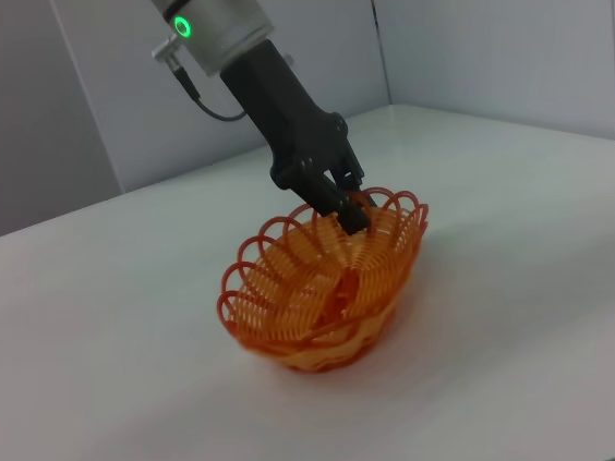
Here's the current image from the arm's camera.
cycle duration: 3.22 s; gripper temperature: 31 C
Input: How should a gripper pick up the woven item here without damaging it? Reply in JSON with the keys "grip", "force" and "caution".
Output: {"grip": "pinch the side wall near the rim", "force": "light to moderate", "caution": "avoid snagging or bending the thin loops along the edge"}
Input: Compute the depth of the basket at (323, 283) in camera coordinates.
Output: 16.0 inches
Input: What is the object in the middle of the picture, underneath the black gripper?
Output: It is an orange woven basket with a looped rim.
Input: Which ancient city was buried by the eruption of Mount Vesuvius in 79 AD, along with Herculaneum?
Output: Pompeii was buried by that eruption along with Herculaneum.
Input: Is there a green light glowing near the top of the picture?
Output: Yes, a green light is glowing on the robot arm.
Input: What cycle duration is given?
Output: The cycle duration is 3.22 s.
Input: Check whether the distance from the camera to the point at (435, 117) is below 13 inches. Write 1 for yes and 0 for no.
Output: 0
